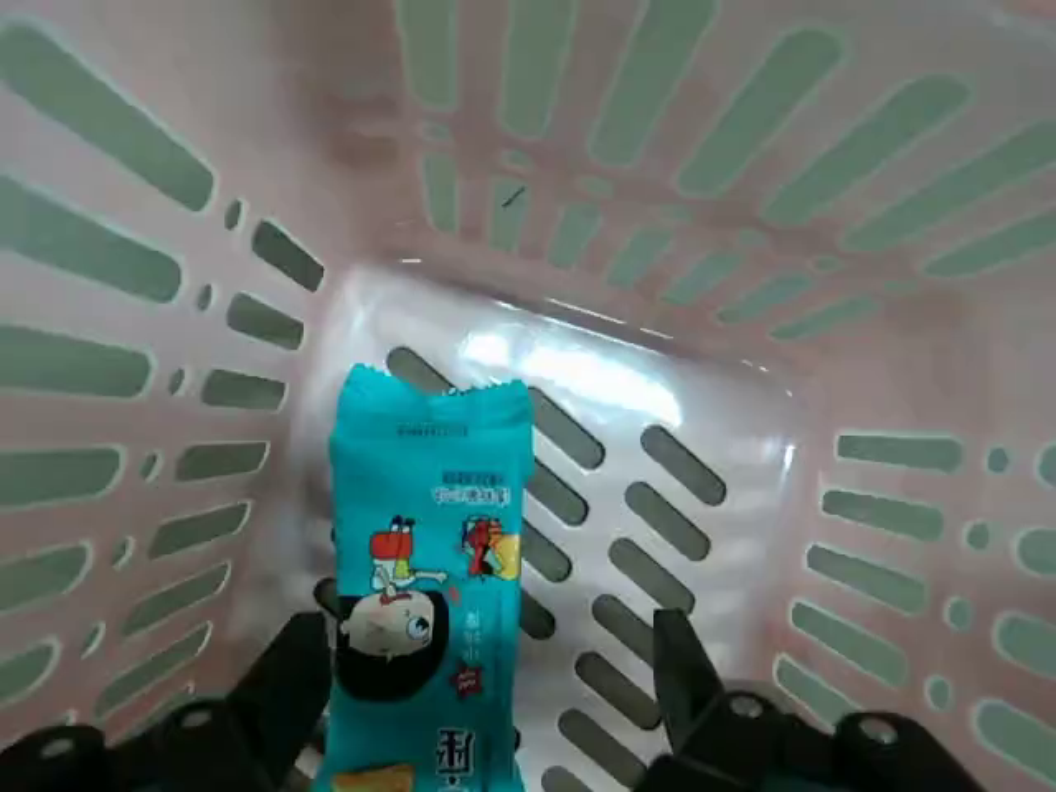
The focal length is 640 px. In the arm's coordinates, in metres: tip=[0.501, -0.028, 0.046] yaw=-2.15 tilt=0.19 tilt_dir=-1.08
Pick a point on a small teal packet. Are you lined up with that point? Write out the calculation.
Small teal packet: at (428, 576)
Where the gripper would land: (494, 614)
Offset right in the image ~ -0.017 m
Offset up in the image ~ 0.010 m
Image right, in the arm's axes = (cos(yaw), sin(yaw)) = (cos(-2.15), sin(-2.15)) = (-0.547, -0.837)
Image up, in the arm's axes = (-sin(yaw), cos(yaw)) = (0.837, -0.547)
Move = offset right * image right + offset up * image up = -0.017 * (-0.547, -0.837) + 0.010 * (0.837, -0.547) = (0.018, 0.009) m
Goal = tip + move = (0.501, -0.028) + (0.018, 0.009) = (0.519, -0.019) m
Distance to move = sqrt(0.018**2 + 0.009**2) = 0.02012 m
Lined up (within 0.02 m)? 0.02012 >= 0.02, so no
